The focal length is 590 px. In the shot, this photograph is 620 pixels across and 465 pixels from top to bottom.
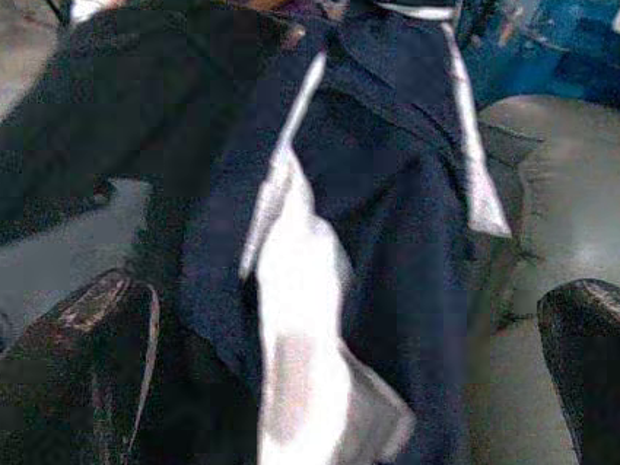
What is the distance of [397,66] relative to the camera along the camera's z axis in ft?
0.978

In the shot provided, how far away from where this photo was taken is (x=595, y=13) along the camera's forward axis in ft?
3.139

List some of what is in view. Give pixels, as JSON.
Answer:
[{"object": "navy garment", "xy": [398, 209]}]

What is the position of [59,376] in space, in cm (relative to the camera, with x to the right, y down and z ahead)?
(-2.9, 1.6, 6.6)

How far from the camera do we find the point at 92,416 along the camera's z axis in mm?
72

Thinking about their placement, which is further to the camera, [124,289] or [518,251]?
[518,251]

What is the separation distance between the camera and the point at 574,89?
3.240ft

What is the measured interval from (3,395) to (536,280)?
2.223 ft

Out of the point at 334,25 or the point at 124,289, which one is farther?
the point at 334,25

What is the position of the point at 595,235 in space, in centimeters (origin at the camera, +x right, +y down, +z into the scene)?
(32.0, 0.4, 66.4)

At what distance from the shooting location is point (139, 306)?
90 mm

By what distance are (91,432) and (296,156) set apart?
0.242 metres

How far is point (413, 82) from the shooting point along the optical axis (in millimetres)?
298

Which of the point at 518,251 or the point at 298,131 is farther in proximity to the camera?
the point at 518,251

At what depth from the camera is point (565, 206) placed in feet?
2.255

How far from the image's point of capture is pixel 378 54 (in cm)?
29.8

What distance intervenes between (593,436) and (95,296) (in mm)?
77
